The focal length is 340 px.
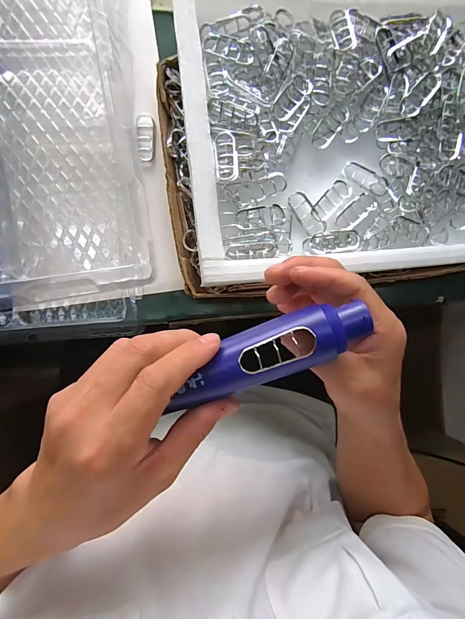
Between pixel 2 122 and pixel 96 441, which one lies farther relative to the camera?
pixel 2 122

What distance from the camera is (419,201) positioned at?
0.352 m

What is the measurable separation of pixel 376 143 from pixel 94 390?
35.7 cm

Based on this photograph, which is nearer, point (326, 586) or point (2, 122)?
point (326, 586)

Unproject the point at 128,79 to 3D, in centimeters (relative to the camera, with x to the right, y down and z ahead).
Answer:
(-10.8, -24.4, 37.7)

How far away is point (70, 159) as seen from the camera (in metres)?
0.322

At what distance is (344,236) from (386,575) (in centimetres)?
29.0

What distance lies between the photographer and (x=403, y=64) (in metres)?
0.341

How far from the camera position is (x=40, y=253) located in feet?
1.064

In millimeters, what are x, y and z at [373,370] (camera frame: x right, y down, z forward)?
(102, 44, 236)

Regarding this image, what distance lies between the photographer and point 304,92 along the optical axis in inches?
13.38

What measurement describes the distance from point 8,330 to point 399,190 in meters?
0.419

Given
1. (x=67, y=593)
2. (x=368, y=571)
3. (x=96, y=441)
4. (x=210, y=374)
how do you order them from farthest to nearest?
(x=67, y=593)
(x=368, y=571)
(x=210, y=374)
(x=96, y=441)

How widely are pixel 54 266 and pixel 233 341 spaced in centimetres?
20.0

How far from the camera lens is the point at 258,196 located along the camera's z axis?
0.339m

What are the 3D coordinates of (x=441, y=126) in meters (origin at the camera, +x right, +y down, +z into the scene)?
(0.224, -0.196, 0.350)

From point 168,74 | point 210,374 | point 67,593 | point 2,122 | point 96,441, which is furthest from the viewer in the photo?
point 168,74

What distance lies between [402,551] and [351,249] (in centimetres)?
29.1

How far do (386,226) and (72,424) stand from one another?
0.332 meters

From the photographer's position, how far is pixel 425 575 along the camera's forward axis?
0.266 meters

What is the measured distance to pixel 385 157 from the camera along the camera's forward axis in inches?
13.64

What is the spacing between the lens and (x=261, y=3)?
1.068 feet

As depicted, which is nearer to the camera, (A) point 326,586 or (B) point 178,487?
(A) point 326,586
